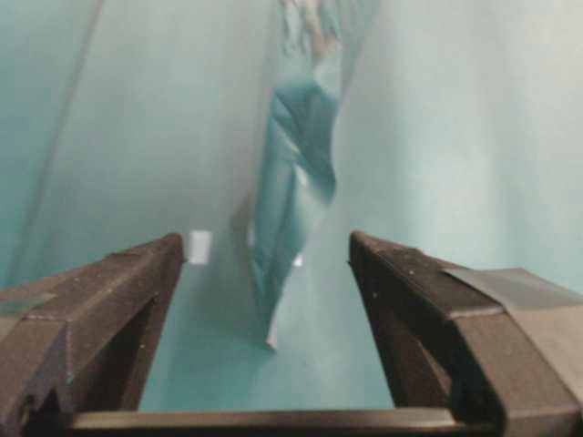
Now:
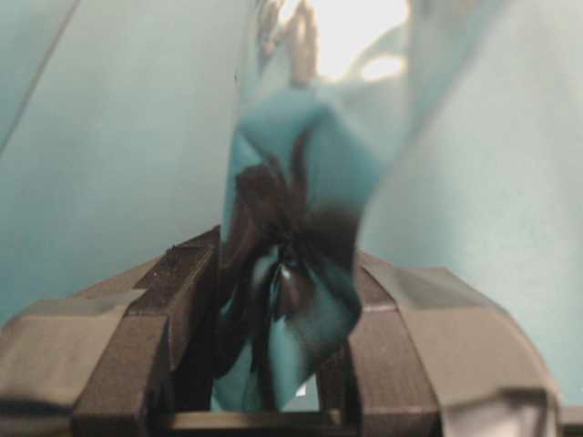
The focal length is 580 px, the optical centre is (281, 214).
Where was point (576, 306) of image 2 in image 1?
[480, 240]
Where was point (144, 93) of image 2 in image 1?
[185, 106]
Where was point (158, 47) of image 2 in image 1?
[192, 71]
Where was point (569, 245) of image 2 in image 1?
[480, 202]
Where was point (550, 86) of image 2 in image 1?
[478, 91]
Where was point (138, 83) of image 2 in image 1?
[180, 98]
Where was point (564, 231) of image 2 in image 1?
[477, 193]
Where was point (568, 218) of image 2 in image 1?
[481, 184]
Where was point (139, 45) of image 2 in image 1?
[178, 69]
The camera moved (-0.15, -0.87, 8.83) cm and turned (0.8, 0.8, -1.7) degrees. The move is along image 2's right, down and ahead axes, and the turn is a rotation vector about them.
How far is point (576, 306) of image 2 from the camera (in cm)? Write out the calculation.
Same point in image 1: (480, 240)
Lens distortion: small
With the camera's turn undone = (480, 240) rotated by (-0.8, -0.8, 1.7) degrees = (470, 254)
Disparity in x = 470 - 576 = -106 px
Pixels from centre = 470 - 281 = 189 px
Depth = (focal length · move right - pixels from centre · move ahead) / disparity = (580 · (-0.15) - 189 · 8.83) / (-106) = (-87 - 1668.87) / (-106) = -1755.87 / (-106) = 16.6 cm
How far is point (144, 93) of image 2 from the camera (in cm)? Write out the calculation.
Same point in image 1: (185, 106)
Lens distortion: small
With the camera's turn undone = (185, 106) rotated by (-0.8, -0.8, 1.7) degrees = (180, 111)
Disparity in x = 180 - 144 = 36 px
Pixels from centre = 180 - 281 = -101 px
Depth = (focal length · move right - pixels from centre · move ahead) / disparity = (580 · (-0.15) - (-101) · 8.83) / 36 = (-87 - (-891.83)) / 36 = 804.83 / 36 = 22.4 cm
